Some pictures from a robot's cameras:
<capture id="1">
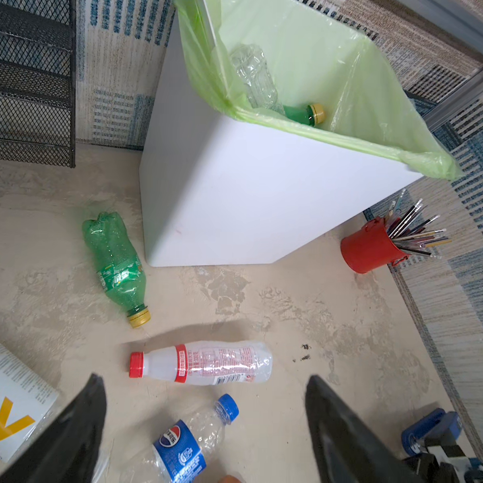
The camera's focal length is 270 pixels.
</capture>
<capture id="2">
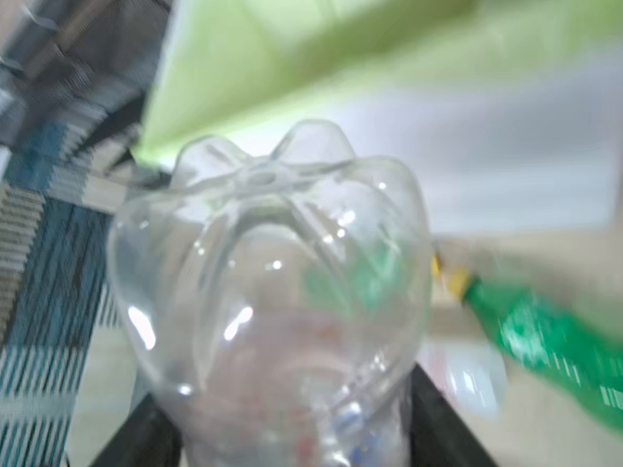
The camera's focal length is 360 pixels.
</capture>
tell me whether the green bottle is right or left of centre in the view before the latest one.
Left.

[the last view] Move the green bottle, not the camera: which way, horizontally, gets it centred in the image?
Left.

